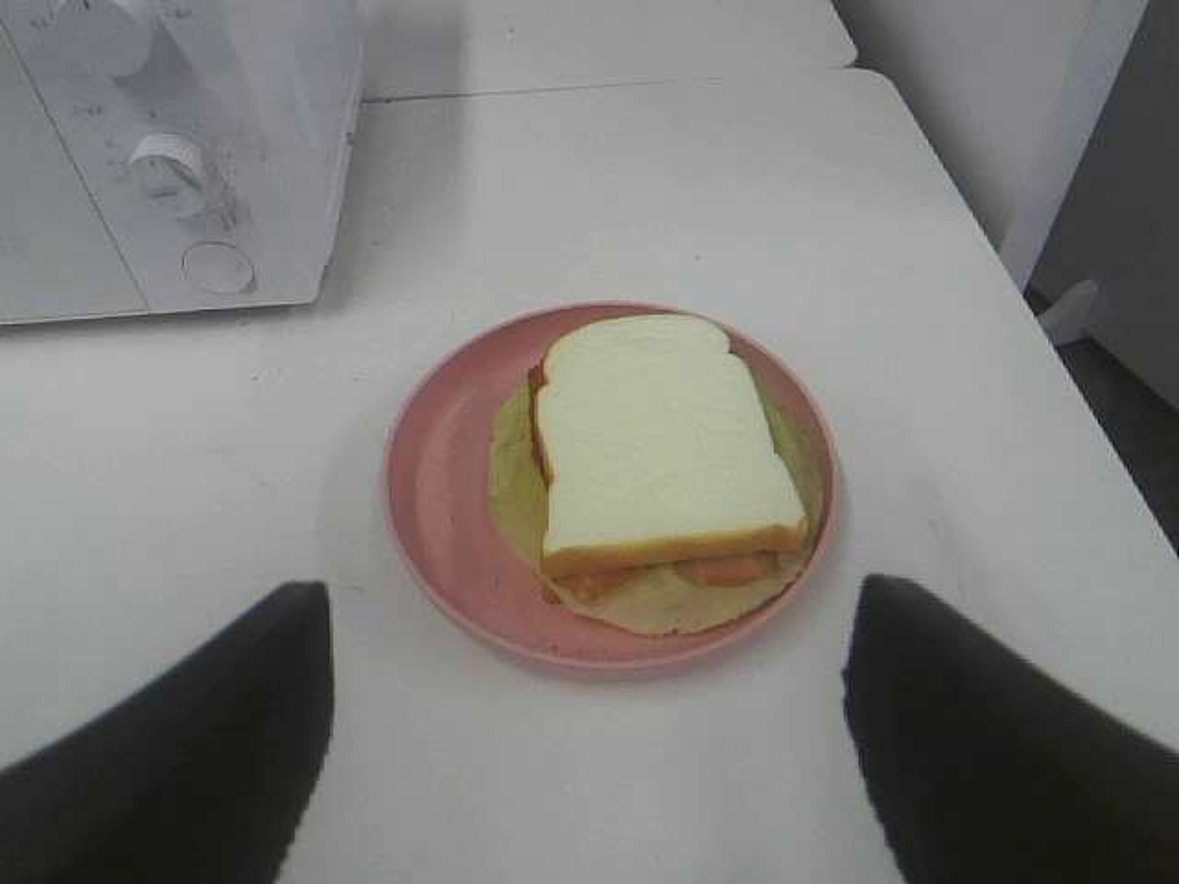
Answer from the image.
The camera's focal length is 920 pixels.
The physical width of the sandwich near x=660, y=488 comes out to 12.8 cm.
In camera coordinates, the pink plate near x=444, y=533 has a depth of 42.3 cm.
